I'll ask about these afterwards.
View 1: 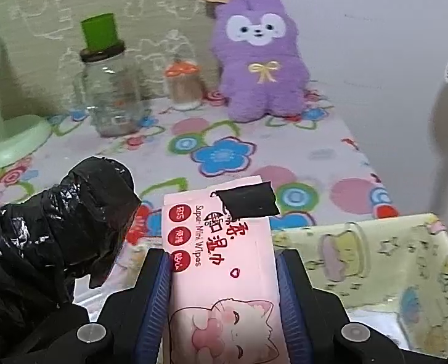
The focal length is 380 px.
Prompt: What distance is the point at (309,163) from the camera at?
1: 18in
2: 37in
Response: 1: 18in

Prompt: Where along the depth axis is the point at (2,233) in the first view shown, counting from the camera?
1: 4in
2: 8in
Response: 1: 4in

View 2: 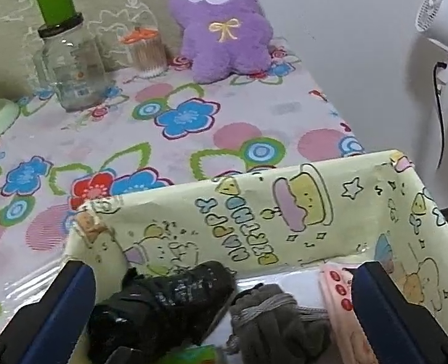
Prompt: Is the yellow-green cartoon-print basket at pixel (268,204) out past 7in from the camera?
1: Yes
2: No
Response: 1: Yes

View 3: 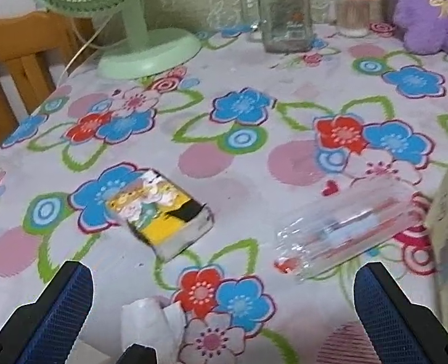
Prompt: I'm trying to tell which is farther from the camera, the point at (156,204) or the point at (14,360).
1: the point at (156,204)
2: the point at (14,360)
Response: 1: the point at (156,204)

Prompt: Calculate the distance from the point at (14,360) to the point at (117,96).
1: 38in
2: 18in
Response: 2: 18in

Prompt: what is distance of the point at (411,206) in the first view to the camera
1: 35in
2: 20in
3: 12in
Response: 1: 35in

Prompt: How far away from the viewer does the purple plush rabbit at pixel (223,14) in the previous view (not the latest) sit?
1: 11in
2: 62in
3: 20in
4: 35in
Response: 3: 20in

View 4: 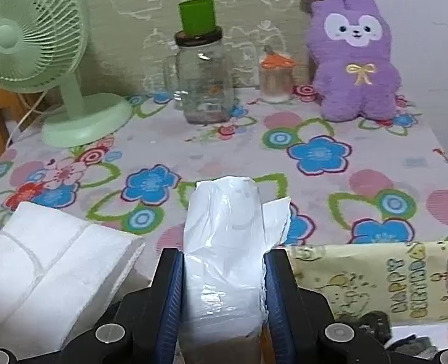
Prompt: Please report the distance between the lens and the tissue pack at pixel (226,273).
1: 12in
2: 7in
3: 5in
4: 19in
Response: 3: 5in

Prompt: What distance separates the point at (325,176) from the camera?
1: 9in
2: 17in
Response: 2: 17in

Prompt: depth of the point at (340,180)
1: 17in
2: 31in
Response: 1: 17in

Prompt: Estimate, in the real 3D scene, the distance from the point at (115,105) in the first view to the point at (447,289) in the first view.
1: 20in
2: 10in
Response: 1: 20in

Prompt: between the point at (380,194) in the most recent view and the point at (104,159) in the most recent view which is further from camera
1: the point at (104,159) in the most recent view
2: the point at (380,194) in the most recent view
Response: 1: the point at (104,159) in the most recent view

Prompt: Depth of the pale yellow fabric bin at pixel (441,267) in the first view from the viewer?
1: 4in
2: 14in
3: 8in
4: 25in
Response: 3: 8in

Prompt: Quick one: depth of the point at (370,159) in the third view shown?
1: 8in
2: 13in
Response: 2: 13in

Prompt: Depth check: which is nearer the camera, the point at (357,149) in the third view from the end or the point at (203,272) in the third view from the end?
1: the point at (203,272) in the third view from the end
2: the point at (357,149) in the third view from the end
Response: 1: the point at (203,272) in the third view from the end

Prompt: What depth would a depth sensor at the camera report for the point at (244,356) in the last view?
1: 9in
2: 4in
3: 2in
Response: 2: 4in

